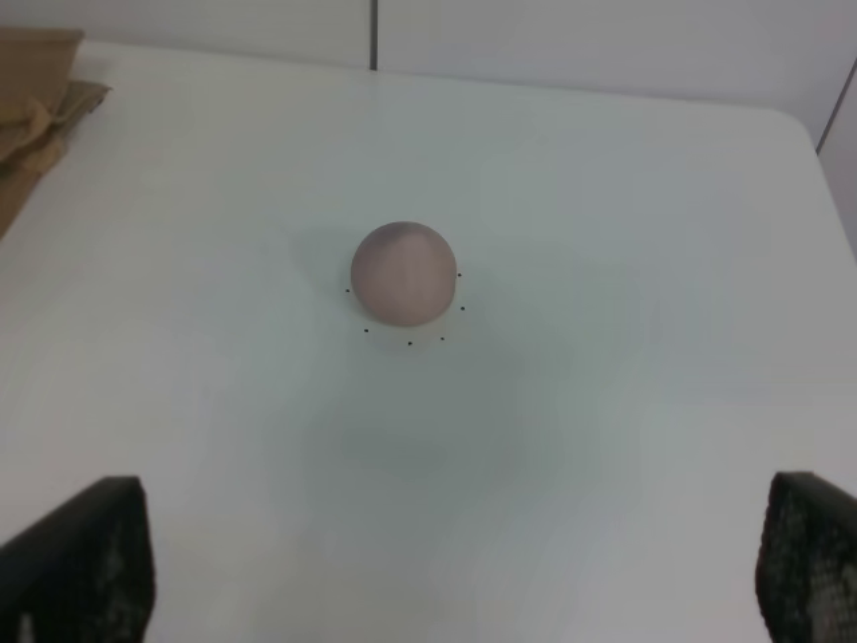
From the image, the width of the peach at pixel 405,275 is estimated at 6.5 centimeters.
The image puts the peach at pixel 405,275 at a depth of 48.3 centimeters.
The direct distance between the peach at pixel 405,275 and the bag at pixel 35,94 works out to 34.1 centimeters.
